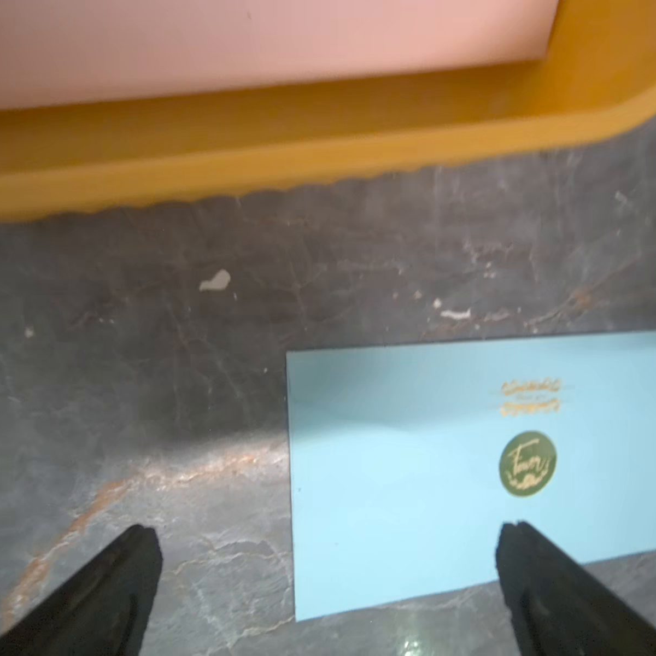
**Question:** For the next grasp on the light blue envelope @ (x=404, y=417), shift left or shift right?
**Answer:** right

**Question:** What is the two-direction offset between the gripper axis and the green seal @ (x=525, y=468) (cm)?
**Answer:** 9.3 cm right, 4.3 cm down

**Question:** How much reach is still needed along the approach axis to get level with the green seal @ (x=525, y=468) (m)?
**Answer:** 0.064 m

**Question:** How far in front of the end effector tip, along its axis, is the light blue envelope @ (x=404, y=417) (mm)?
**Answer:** 62 mm

